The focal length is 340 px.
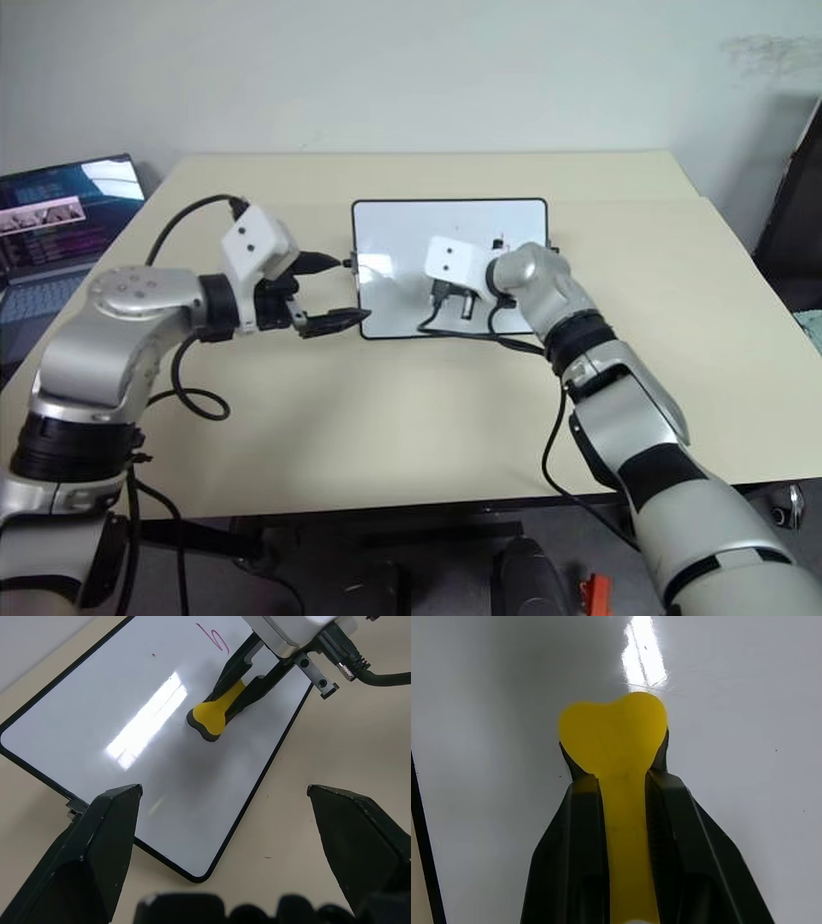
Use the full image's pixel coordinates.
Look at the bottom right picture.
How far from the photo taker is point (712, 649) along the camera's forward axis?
12.2 centimetres

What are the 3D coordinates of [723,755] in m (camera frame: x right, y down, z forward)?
(0.037, -0.005, 0.122)

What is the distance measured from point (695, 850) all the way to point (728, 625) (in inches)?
3.56

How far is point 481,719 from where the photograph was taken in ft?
0.382

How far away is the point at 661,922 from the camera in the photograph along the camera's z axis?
7.8 centimetres

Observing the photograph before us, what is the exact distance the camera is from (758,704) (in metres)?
0.123

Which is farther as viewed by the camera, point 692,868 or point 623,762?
point 623,762

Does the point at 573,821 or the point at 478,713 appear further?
the point at 478,713

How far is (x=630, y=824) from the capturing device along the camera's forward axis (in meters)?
0.094

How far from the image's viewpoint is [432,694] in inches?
4.59

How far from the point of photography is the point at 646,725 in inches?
3.95

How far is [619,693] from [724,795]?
2.04 inches

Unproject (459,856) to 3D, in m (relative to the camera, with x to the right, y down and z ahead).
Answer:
(-0.056, 0.031, 0.117)

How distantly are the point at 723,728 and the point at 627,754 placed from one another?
4.3 centimetres

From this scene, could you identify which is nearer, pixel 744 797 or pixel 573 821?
pixel 573 821

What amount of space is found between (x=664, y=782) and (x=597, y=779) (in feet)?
0.067

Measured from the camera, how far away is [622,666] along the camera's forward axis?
12.1cm

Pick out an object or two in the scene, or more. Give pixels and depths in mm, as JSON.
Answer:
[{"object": "eraser", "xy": [615, 741], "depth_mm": 99}]
